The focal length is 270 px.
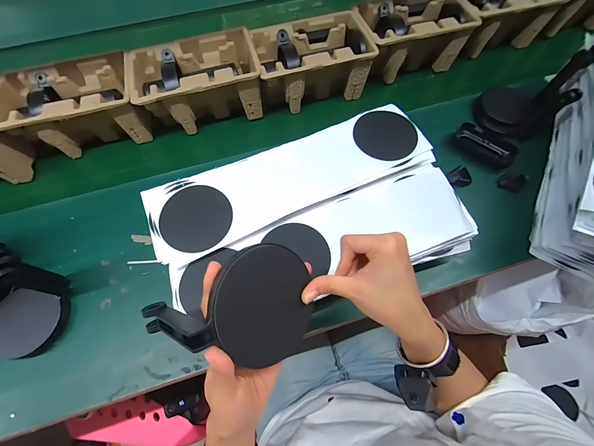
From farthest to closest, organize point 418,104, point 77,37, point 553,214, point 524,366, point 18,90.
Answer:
point 77,37 > point 524,366 > point 418,104 > point 18,90 > point 553,214

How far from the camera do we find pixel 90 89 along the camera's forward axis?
1.707 ft

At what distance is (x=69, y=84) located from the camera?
0.503 metres

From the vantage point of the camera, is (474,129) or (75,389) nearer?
(75,389)

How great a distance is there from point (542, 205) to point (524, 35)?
17.95 inches

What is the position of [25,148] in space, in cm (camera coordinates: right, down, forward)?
(-51.7, -14.1, 52.2)

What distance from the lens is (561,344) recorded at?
878 mm

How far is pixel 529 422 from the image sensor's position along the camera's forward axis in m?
0.279

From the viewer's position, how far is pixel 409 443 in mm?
283

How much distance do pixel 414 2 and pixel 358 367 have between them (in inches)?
29.86

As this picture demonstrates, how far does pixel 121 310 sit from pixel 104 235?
0.456ft

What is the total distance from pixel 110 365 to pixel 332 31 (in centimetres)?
68.6

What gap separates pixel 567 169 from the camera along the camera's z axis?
44.3 cm

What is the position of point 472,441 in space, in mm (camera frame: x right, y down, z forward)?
(168, 209, 263)

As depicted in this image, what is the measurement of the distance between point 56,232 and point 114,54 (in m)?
0.344

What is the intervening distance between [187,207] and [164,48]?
350mm

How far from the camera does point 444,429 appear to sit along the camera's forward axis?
1.149ft

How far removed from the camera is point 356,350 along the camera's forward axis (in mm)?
565

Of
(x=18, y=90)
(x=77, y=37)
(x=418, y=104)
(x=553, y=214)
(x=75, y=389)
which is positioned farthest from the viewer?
(x=77, y=37)

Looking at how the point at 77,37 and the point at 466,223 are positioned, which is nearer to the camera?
the point at 466,223

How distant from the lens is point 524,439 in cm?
23.5

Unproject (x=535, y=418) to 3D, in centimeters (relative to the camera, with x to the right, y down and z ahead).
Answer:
(24.8, 20.3, 28.5)

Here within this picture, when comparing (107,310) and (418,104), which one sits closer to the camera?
(107,310)
